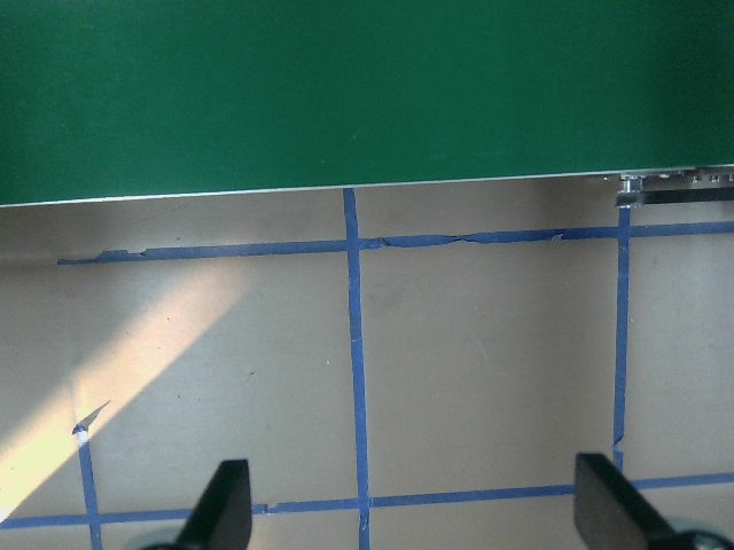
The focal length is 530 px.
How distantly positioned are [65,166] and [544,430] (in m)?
0.443

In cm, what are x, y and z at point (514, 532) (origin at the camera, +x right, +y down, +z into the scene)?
(13.5, 24.0, 49.7)

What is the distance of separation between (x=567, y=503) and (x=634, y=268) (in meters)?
0.225

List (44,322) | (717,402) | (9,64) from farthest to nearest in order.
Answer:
(717,402)
(44,322)
(9,64)

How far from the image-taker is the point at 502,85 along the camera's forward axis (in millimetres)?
371

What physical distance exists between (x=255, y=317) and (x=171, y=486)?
6.81 inches

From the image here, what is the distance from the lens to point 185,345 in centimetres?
46.1

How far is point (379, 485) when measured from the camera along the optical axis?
486 millimetres

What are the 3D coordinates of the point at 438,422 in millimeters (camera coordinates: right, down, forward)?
(62, 132, 479)

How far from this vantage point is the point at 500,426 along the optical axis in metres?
0.482

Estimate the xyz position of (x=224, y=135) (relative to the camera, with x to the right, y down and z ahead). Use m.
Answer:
(-0.100, -0.096, 0.368)

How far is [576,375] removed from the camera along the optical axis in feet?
1.569

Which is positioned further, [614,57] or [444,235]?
[444,235]

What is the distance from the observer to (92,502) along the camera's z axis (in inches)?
18.76

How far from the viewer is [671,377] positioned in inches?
18.98

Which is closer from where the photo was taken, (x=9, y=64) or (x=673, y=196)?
(x=9, y=64)

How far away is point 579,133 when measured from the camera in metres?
0.376

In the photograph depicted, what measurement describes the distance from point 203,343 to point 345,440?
0.153 metres

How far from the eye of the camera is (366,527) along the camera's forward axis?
1.612 ft

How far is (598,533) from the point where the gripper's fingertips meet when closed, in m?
0.054

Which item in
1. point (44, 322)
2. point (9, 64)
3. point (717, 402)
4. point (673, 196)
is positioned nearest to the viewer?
point (9, 64)

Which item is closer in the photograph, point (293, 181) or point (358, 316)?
point (293, 181)

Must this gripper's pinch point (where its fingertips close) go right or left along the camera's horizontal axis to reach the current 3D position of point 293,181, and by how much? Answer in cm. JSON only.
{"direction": "left", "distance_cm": 6.5}

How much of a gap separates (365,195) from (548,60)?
172mm

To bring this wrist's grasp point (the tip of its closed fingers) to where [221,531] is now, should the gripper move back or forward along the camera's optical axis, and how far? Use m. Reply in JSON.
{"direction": "back", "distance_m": 0.042}

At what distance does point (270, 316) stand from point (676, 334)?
0.361 meters

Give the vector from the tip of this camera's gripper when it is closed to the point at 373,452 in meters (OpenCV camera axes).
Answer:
(-0.008, 0.102, 0.321)
